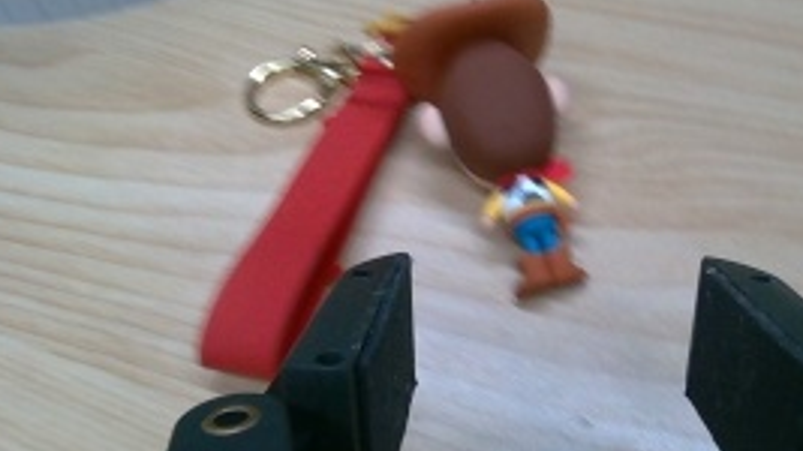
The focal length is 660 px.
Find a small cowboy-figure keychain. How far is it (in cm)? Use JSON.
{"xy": [467, 46], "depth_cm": 15.1}
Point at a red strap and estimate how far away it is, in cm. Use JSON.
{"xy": [287, 269], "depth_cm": 13.2}
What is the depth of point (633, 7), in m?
0.203
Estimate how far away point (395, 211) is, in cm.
15.7
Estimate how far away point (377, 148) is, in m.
0.160
